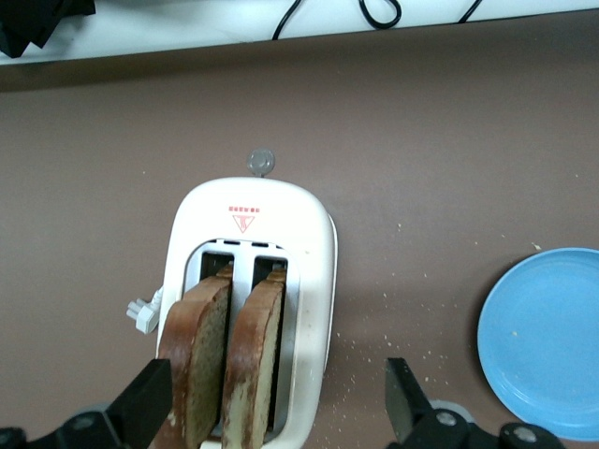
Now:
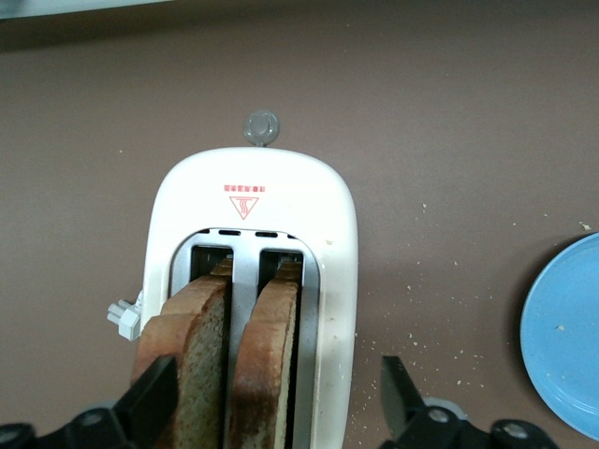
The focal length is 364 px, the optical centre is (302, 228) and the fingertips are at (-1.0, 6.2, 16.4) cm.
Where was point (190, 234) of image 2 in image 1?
[202, 243]
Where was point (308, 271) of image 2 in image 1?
[291, 275]
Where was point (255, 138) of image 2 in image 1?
[255, 170]
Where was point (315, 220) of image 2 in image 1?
[298, 235]
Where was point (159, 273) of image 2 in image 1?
[176, 273]
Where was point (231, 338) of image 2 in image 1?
[230, 325]
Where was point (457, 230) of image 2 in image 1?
[427, 247]
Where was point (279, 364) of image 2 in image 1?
[262, 336]
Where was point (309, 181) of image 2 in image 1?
[294, 204]
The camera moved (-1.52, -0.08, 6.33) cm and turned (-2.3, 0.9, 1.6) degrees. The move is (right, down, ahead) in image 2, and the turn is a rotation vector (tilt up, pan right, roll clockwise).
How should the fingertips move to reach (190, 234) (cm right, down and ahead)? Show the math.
Same point in image 1: (202, 243)
Lens distortion: small
With the camera's turn undone = (202, 243) rotated by (2.3, -0.9, -1.6) degrees = (196, 231)
Disparity in x = 196 - 190 = 6 px, too small to triangulate
Depth by eye ≈ 21.1 cm
Right of the camera = (x - centre x) × depth / focal length = (190 - 302) × 21.1 / 364 = -6.5 cm
Down from the camera = (y - centre y) × depth / focal length = (234 - 228) × 21.1 / 364 = 0.3 cm
From the fingertips = (right, down, depth) - fingertips = (-6.5, 0.3, 21.1) - (-1.0, 6.2, 16.4) = (-5.5, -5.9, 4.7) cm
Between the fingers? no
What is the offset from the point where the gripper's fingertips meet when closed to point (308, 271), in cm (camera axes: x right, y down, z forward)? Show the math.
Same point in image 1: (291, 275)
Lens distortion: small
With the camera's turn undone = (291, 275) rotated by (2.3, -0.9, -1.6) degrees = (286, 261)
Disparity in x = 286 - 308 = -22 px
Pixels from centre = 286 - 302 = -16 px
Depth = (focal length × move right - pixels from centre × move ahead) / disparity = (364 × (-1.52) - (-16) × 6.33) / (-22) = (-553.28 - (-101.28)) / (-22) = -452 / (-22) = 20.5 cm
Right of the camera = (x - centre x) × depth / focal length = (308 - 302) × 20.5 / 364 = 0.3 cm
Down from the camera = (y - centre y) × depth / focal length = (271 - 228) × 20.5 / 364 = 2.4 cm
From the fingertips = (right, down, depth) - fingertips = (0.3, 2.4, 20.5) - (-1.0, 6.2, 16.4) = (1.3, -3.8, 4.1) cm
Between the fingers? no
